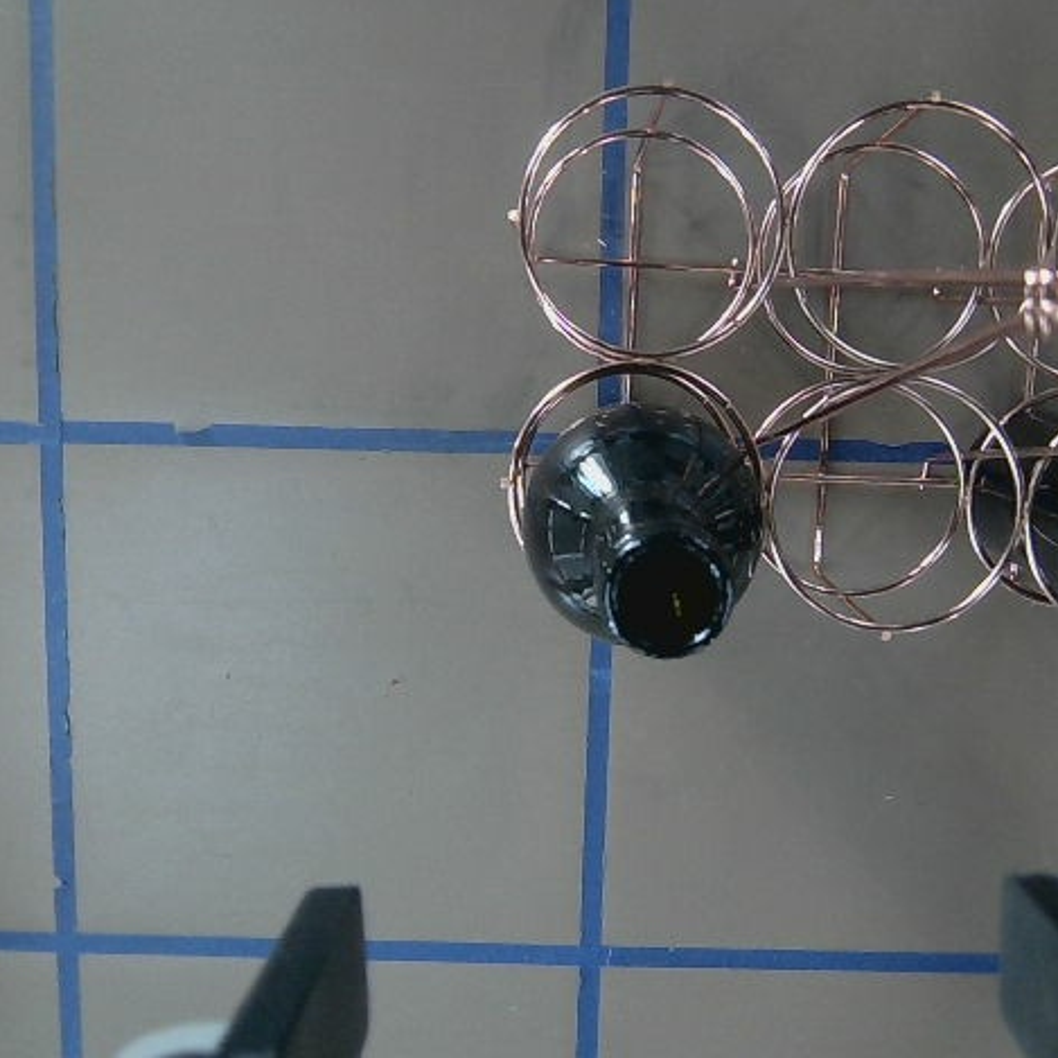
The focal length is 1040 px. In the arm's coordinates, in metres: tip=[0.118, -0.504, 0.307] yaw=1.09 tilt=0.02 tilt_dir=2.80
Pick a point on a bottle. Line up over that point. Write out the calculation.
Bottle: pixel (635, 459)
Spot straight below the gripper: (630, 600)
Gap right in the picture ≈ -0.002 m
Gap up in the picture ≈ 0.066 m
Picture right, in the arm's axes = (cos(yaw), sin(yaw)) = (cos(1.09), sin(1.09)) = (0.462, 0.887)
Picture up, in the arm's axes = (-sin(yaw), cos(yaw)) = (-0.887, 0.462)
Move = gap right × picture right + gap up × picture up = -0.002 × (0.462, 0.887) + 0.066 × (-0.887, 0.462) = (-0.059, 0.029) m
Target = tip + move = (0.118, -0.504) + (-0.059, 0.029) = (0.059, -0.475) m
Length of the move = √((-0.059)² + 0.029²) = 0.066 m
Lined up before moving (within 0.02 m)? 0.066 ≥ 0.02, so no
